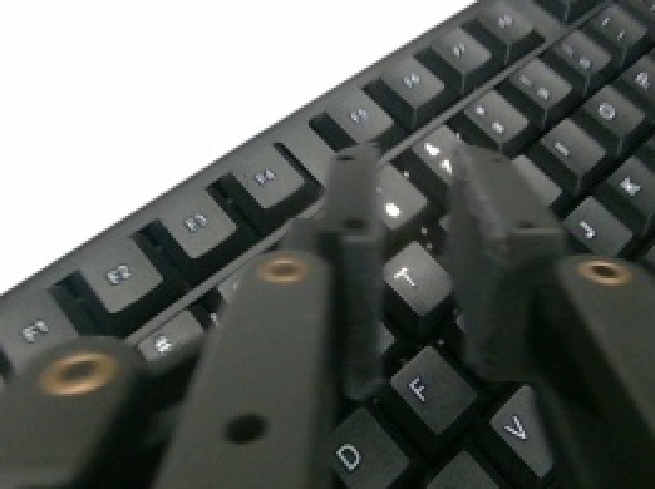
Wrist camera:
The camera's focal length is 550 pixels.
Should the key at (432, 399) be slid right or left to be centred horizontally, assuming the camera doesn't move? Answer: left
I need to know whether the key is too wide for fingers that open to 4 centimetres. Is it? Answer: No
